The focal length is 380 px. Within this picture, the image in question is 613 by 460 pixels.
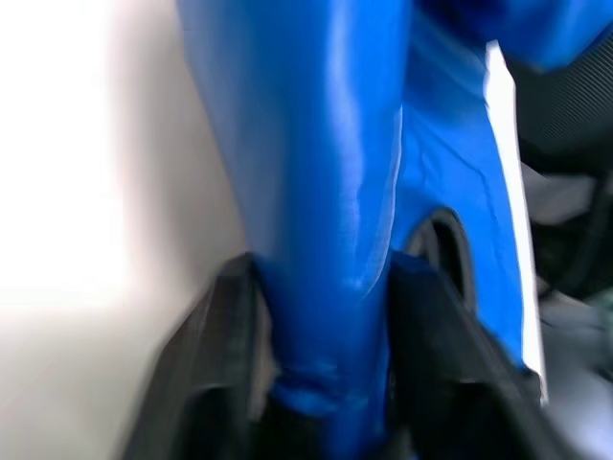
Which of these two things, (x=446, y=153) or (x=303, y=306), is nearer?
(x=303, y=306)

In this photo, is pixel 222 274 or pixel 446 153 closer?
pixel 222 274

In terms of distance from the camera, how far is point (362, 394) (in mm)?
75

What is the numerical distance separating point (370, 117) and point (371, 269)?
27mm

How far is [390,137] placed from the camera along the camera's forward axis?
0.231 feet

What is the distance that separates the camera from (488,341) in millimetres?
63

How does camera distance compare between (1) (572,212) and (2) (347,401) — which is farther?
(1) (572,212)

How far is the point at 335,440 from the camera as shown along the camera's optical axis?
7.5cm

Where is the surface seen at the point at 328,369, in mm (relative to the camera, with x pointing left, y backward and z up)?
(-5, -72, -27)

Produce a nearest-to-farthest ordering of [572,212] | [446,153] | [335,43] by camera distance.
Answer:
1. [335,43]
2. [446,153]
3. [572,212]

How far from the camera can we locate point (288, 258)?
69 millimetres

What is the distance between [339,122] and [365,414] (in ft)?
0.190

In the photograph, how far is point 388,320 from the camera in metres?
0.079

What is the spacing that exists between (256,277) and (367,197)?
3.0 centimetres

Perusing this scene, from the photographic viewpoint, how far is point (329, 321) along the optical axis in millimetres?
69

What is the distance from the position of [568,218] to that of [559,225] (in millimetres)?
22

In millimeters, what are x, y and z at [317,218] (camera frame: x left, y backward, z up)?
(-3, -65, 2)

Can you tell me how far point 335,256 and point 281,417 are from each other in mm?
36

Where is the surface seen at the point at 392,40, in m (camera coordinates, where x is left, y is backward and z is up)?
(-0.016, -0.067, 0.034)

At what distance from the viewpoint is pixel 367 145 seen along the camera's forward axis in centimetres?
6.5

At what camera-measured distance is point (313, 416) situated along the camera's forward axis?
0.074m

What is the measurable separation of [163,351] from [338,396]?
0.035 m

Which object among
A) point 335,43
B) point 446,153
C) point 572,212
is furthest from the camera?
point 572,212
